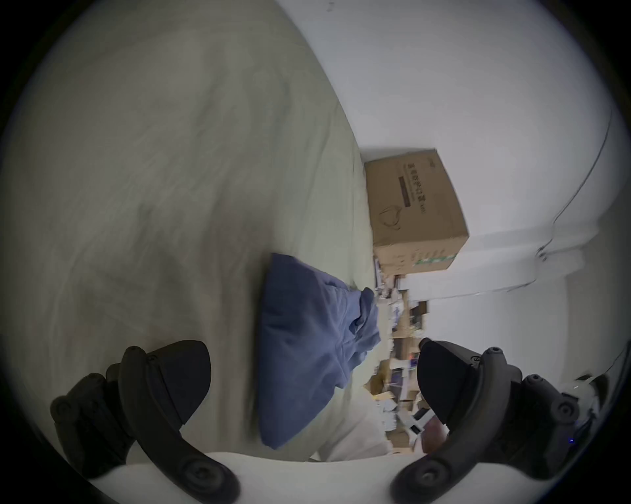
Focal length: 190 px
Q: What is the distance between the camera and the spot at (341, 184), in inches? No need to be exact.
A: Maybe 17in.
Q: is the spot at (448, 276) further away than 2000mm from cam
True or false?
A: True.
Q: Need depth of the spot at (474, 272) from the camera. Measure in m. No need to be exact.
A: 2.70m or so.
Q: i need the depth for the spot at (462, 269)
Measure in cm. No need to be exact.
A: It's 272cm away.
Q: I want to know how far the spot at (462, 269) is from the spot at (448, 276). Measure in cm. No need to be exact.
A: Somewhere around 31cm.
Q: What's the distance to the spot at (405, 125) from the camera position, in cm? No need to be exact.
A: Looks like 80cm.
